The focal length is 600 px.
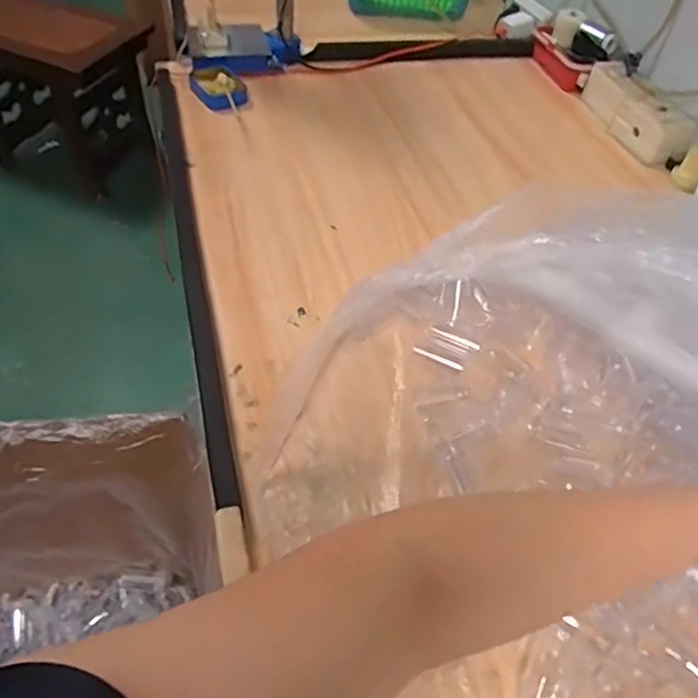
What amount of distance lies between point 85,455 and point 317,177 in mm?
470

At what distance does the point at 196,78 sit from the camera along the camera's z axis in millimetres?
953

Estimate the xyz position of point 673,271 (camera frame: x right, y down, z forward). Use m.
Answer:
(0.282, -0.068, 0.524)

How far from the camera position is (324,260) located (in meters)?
0.743

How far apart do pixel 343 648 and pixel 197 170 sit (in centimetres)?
71.3

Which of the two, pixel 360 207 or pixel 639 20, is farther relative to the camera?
pixel 639 20

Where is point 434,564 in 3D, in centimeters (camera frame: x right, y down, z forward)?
(4.1, 10.3, 28.8)

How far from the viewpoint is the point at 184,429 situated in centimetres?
64.0

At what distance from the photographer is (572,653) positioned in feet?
1.487

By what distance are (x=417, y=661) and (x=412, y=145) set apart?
0.796m

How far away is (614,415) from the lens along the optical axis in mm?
590

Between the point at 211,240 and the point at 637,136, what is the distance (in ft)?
2.268

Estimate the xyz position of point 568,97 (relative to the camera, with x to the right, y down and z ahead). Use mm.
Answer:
(365, -417, 1000)

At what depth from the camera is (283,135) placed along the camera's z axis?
35.37 inches

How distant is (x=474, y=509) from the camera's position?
0.310 m

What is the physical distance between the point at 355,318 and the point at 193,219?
256 mm

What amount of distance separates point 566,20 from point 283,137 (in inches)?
23.46

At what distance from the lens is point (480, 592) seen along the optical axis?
303 mm

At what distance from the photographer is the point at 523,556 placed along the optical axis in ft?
1.029

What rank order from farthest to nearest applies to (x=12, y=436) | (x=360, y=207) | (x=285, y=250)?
1. (x=360, y=207)
2. (x=285, y=250)
3. (x=12, y=436)

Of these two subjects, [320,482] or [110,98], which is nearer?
[320,482]

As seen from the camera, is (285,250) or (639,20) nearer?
(285,250)

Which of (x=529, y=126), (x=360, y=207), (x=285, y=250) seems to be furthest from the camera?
(x=529, y=126)
